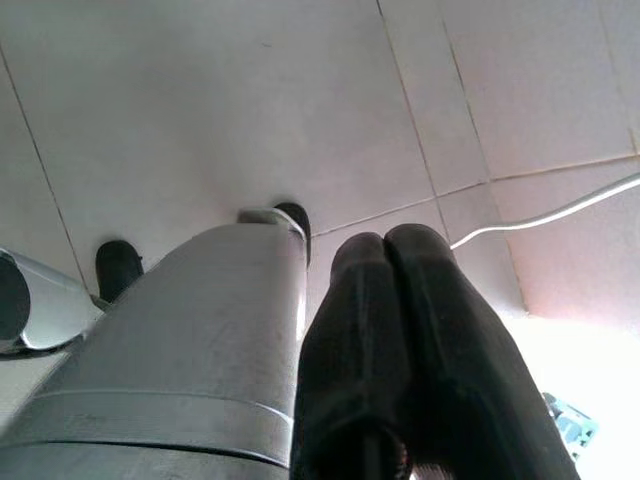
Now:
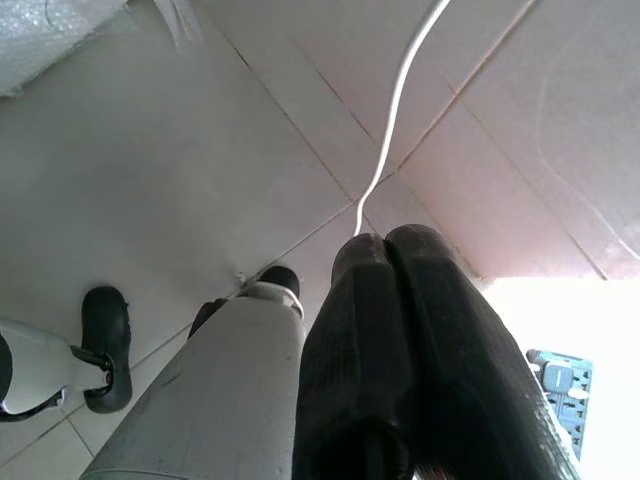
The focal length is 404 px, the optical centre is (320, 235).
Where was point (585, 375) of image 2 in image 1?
[588, 433]
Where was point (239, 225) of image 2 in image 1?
[316, 182]
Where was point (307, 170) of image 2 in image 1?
[402, 149]
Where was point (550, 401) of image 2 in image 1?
hidden
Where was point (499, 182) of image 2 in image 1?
[623, 257]
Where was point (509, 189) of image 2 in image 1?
[631, 269]
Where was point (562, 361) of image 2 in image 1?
[574, 415]
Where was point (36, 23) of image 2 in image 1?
out of view
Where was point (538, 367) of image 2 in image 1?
[550, 413]
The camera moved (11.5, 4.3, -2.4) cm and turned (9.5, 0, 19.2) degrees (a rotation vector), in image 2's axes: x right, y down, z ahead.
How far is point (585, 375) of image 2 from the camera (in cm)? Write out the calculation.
Same point in image 1: (588, 433)
Lens distortion: small
Corrected for the turn = (588, 433) rotated by (-9.5, 0, -19.2) degrees = (676, 410)
Parallax in x = 676 − 585 = 91 px
Pixels from centre = 676 − 320 = 356 px
Depth = (focal length × move right − pixels from centre × move ahead) / parallax = (404 × 11.5 − 356 × (-2.4)) / 91 = (4646 − (-854.4)) / 91 = 5500.4 / 91 = 60.4 cm
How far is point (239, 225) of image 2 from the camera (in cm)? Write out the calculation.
Same point in image 1: (316, 182)
Lens distortion: small
Corrected for the turn = (316, 182) rotated by (-9.5, 0, -19.2) degrees = (310, 252)
Parallax in x = 310 − 239 = 71 px
Pixels from centre = 310 − 320 = -10 px
Depth = (focal length × move right − pixels from centre × move ahead) / parallax = (404 × 11.5 − (-10) × (-2.4)) / 71 = (4646 − 24) / 71 = 4622 / 71 = 65.1 cm
